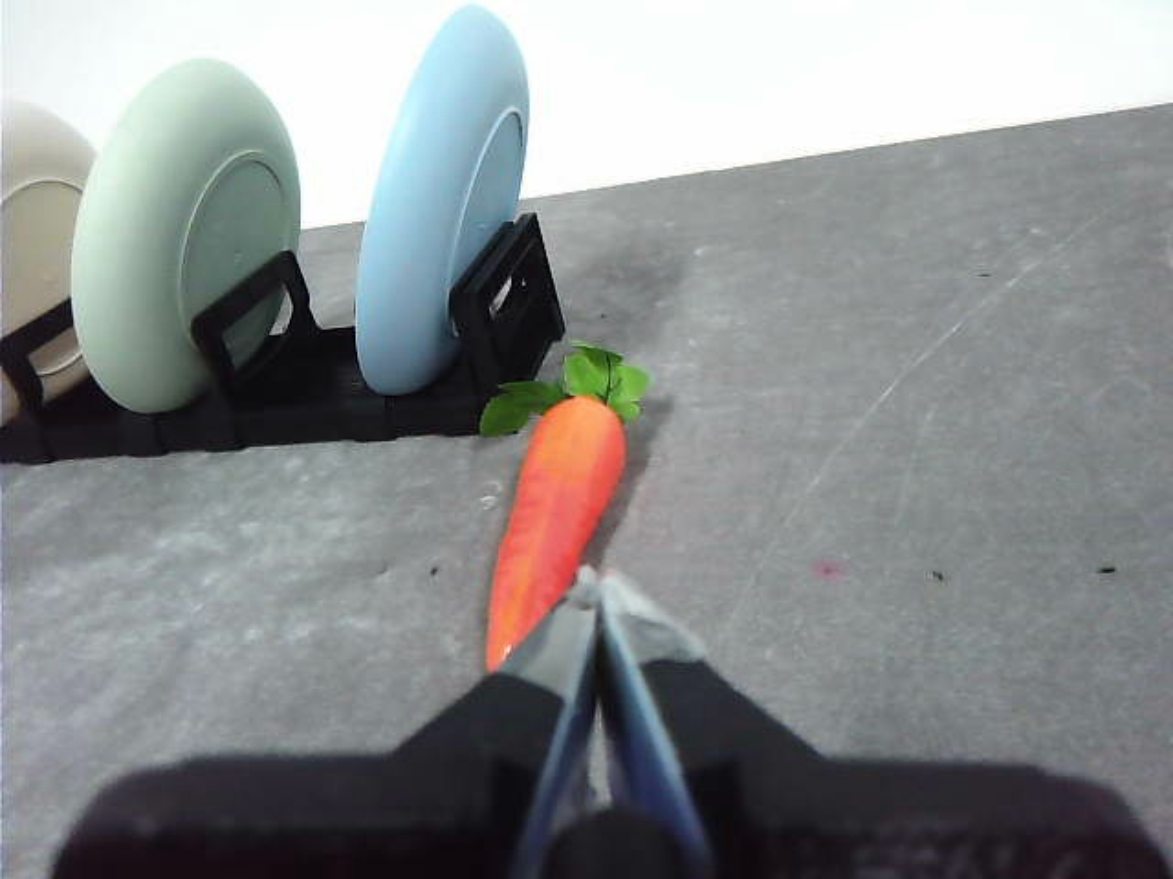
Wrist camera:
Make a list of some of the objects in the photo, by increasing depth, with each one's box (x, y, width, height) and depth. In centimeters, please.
- orange carrot: [482, 342, 167, 328], 33.9 cm
- blue plate: [356, 5, 172, 391], 34.6 cm
- green plate: [71, 60, 230, 352], 39.8 cm

